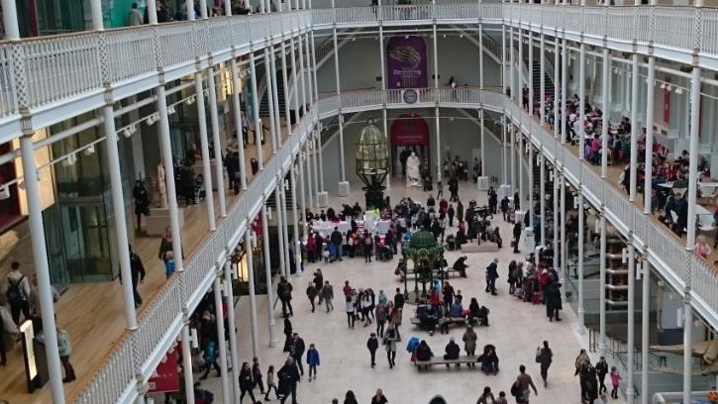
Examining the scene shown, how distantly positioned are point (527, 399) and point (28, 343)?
10181mm

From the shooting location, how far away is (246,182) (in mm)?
22658

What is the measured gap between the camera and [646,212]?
17.7m

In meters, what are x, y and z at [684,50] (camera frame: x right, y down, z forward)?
(5.21, -2.44, 15.20)

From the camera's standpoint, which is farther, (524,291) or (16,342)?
(524,291)

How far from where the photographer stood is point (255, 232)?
27.4 meters

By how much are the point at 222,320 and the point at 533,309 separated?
36.5 ft

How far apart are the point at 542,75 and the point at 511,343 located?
29.3 ft

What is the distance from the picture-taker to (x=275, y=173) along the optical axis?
1066 inches

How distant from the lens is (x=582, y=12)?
22.8 m

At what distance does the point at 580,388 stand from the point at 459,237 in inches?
496

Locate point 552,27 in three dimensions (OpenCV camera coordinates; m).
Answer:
(5.43, -4.91, 27.03)

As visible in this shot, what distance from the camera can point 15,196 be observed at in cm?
1594

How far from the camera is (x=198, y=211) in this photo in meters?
22.9

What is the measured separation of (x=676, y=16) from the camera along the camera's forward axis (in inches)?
613

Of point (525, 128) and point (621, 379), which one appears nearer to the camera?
point (621, 379)

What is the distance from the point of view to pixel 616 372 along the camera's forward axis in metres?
20.7

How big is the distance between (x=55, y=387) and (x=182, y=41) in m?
8.17

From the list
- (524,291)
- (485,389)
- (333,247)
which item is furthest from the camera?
(333,247)

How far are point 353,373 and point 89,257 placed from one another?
7.28 meters

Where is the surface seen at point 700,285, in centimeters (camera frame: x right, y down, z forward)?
(539, 132, 1483)

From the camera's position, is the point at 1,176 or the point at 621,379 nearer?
the point at 1,176

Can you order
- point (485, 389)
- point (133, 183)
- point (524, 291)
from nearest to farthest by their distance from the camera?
point (485, 389)
point (133, 183)
point (524, 291)
